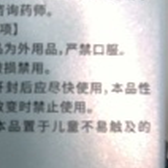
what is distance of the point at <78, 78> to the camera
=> 6.9 cm.
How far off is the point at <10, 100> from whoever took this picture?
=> 6.5 cm.
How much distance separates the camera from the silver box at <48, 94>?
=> 6.7 cm.
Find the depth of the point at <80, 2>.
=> 7.0 cm.
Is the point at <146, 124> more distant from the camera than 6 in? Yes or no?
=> No.
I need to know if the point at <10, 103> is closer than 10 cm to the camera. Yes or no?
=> Yes.
